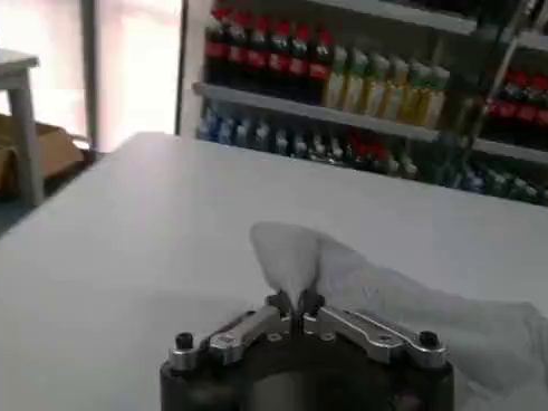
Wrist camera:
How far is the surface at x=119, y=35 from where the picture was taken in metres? 1.82 m
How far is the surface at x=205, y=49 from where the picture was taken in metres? 1.26 m
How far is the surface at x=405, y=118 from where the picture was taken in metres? 1.32 m
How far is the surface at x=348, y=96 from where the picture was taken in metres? 1.29 m
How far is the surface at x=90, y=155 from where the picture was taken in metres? 2.09 m
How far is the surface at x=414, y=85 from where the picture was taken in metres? 1.29 m
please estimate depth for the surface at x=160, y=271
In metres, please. 0.31 m
